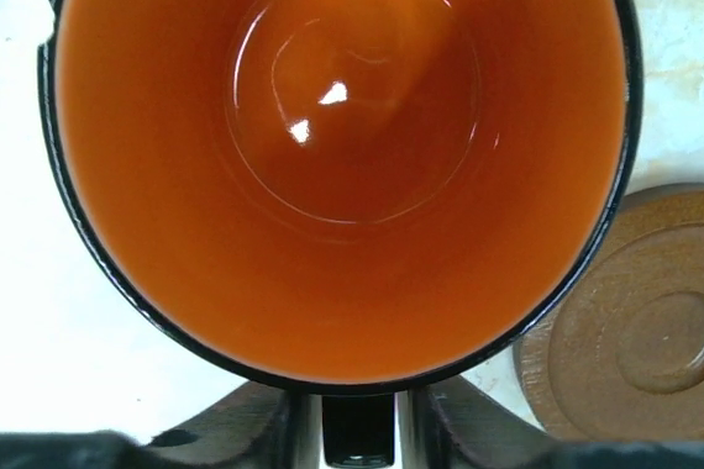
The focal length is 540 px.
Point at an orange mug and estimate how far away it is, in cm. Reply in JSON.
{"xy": [341, 125], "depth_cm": 15.6}
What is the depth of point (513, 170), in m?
0.117
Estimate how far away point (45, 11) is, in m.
0.156
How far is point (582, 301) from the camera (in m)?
0.177
